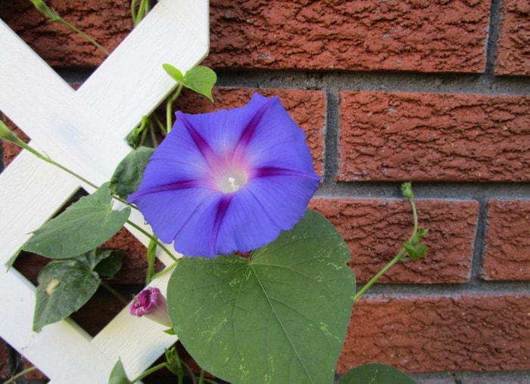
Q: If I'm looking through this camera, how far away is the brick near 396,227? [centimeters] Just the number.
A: 33.6
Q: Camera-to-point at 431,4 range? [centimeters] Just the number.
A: 31.4
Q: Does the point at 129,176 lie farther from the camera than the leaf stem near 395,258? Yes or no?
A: No
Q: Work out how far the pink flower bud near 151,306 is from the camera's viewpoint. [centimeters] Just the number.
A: 27.4
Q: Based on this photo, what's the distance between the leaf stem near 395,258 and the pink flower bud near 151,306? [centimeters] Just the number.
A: 14.5
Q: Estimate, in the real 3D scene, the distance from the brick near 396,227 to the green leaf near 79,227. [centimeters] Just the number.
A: 19.7
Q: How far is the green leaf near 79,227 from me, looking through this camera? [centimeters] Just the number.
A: 25.5
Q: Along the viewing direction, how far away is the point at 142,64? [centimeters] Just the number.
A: 29.1
